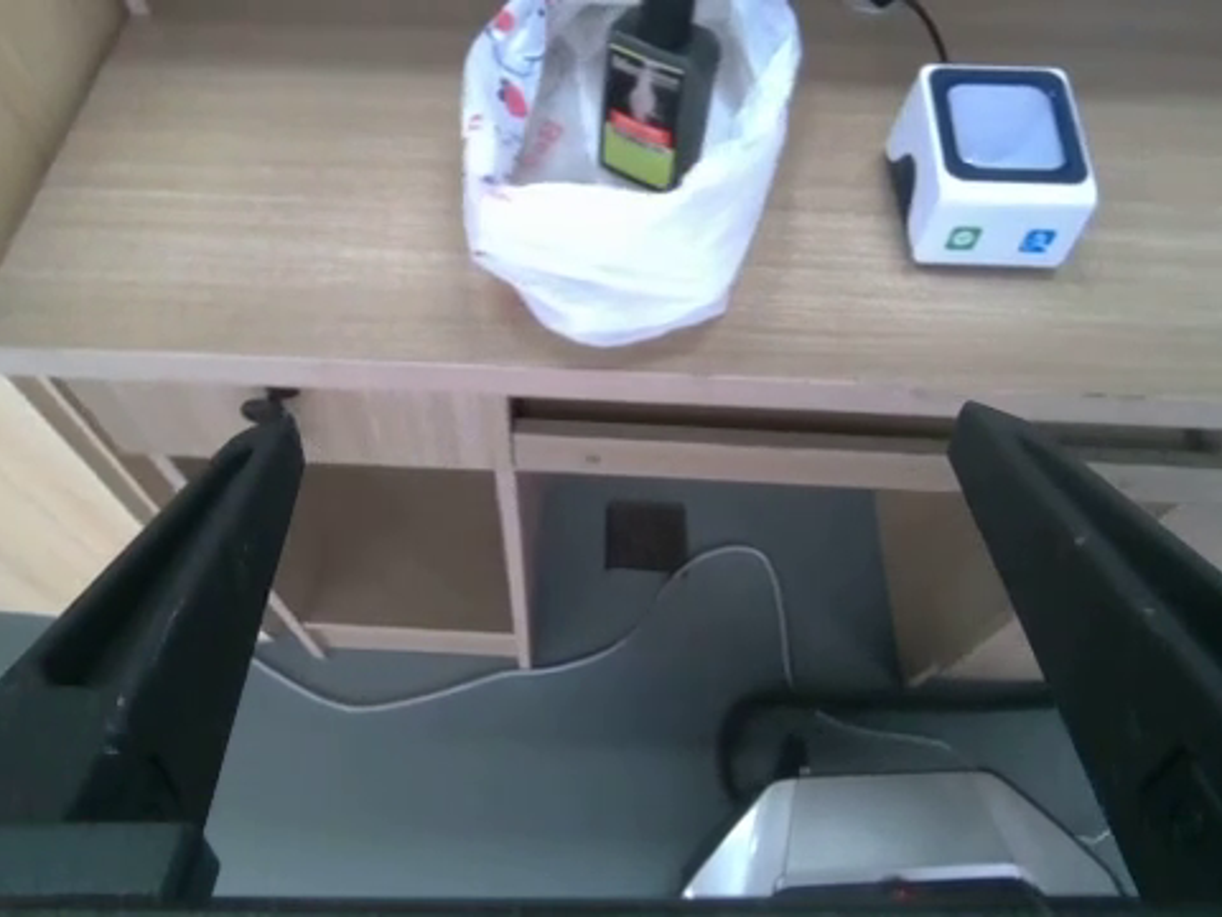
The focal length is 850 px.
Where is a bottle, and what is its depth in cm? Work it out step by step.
Location: (660, 47)
Opposite edges: (603, 87), (710, 99)
Span in pixels = √((710 − 603)² + (99 − 87)²) = 108 px
Actual span ≈ 6.5 cm
Distance = focal length × actual span / span in pixels = 850 × 6.5 / 108 = 51.2 cm
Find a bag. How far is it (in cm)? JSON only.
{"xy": [622, 255], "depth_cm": 44.4}
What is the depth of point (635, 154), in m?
0.539
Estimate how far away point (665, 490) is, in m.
1.256
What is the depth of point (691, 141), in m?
0.528
